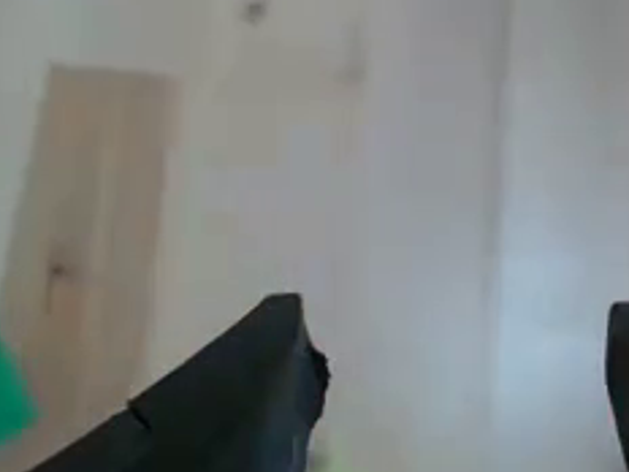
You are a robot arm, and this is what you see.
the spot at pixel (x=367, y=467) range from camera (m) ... 0.234
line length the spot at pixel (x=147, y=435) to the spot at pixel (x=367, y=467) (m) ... 0.170
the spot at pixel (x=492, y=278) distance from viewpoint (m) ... 0.246
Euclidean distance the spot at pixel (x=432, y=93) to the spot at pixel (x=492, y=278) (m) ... 0.057
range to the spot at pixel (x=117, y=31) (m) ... 0.257
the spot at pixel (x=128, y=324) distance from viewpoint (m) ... 0.239
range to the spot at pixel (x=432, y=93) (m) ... 0.258
